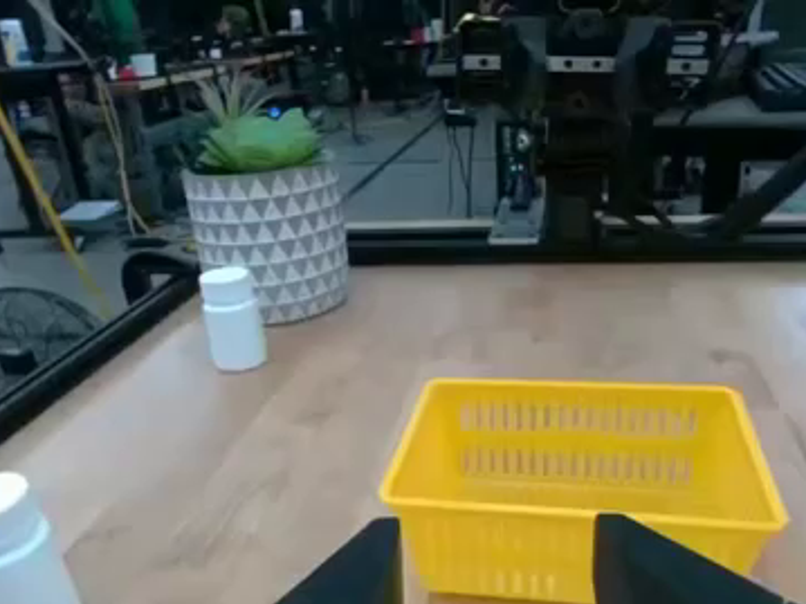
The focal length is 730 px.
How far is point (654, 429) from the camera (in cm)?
35.2
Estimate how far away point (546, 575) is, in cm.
30.1
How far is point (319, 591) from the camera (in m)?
0.080
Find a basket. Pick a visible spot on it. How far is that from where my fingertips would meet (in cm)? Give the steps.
Where the fingertips would meet: at (493, 539), depth ~ 11.0 cm
Basket: at (584, 486), depth ~ 37.2 cm
Ahead = object depth - fingertip depth = 37.2 - 11.0 = 26.2 cm
Right of the fingertips ~ 7.1 cm
Down from the fingertips ~ 1.9 cm
Total distance = sqrt(ahead**2 + right**2 + down**2) = sqrt(26.2**2 + 7.1**2 + 1.9**2) = 27.2 cm
